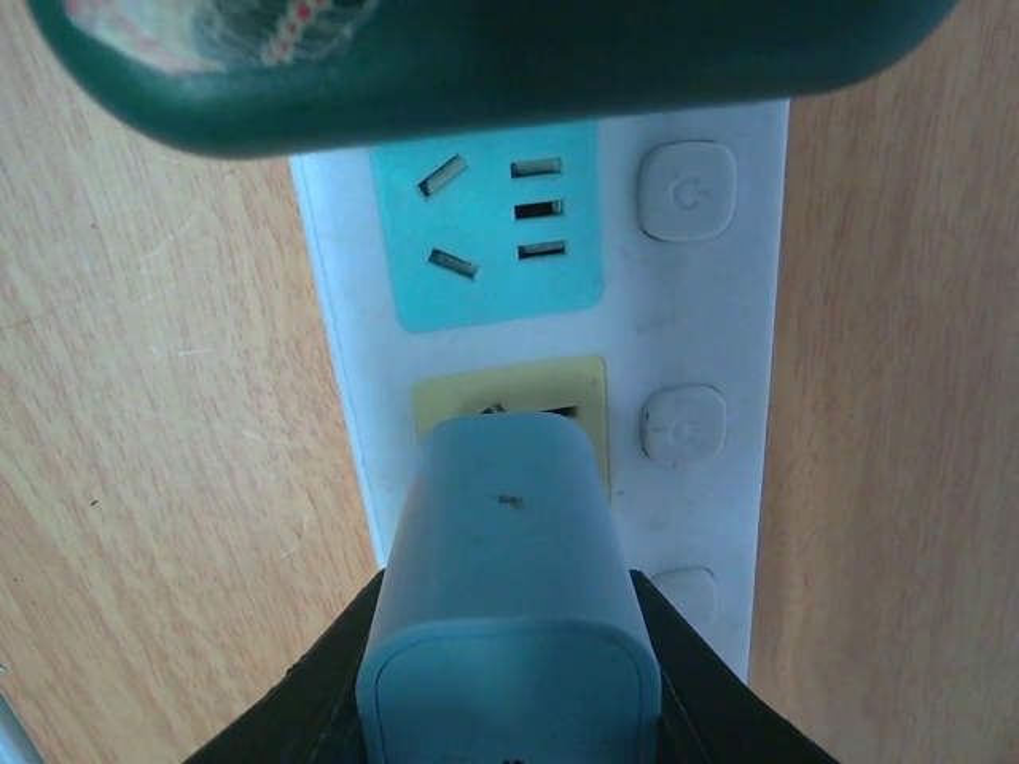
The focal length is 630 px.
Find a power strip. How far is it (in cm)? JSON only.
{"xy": [581, 271], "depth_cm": 10.1}
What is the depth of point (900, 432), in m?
0.162
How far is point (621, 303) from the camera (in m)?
0.104
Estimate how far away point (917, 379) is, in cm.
15.6
